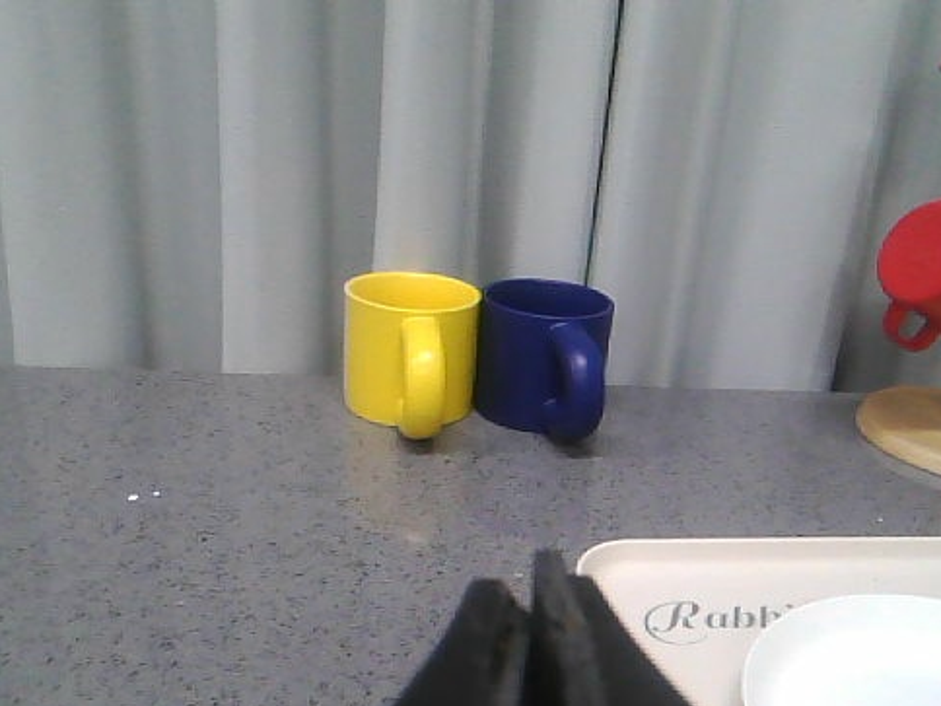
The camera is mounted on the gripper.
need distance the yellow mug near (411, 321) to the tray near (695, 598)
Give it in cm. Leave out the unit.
24.0
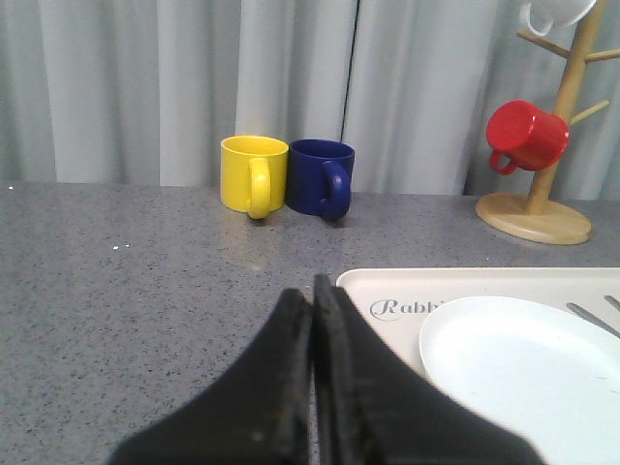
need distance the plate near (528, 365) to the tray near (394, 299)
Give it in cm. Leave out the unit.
12.5
